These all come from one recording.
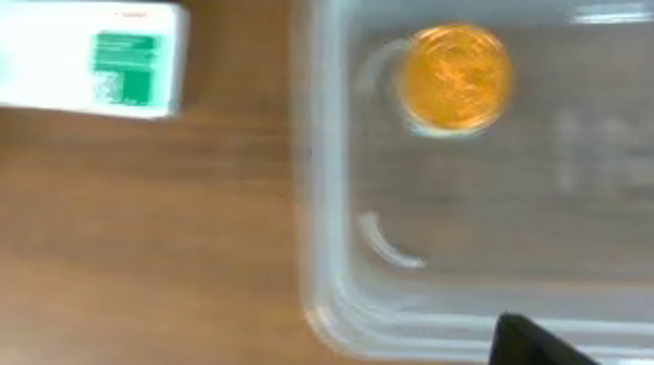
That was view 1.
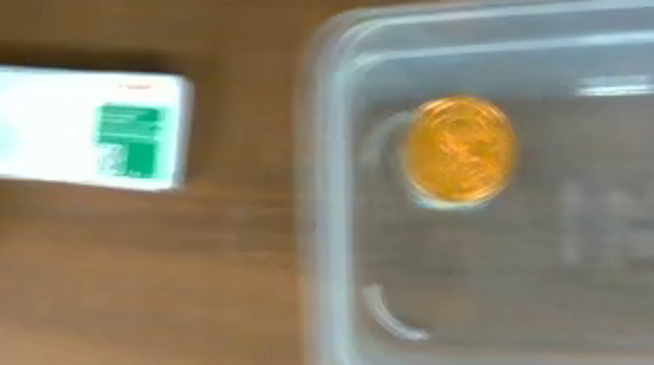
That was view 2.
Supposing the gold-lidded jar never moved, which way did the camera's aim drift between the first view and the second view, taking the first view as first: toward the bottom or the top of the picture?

The top.

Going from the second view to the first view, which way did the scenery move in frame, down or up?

Up.

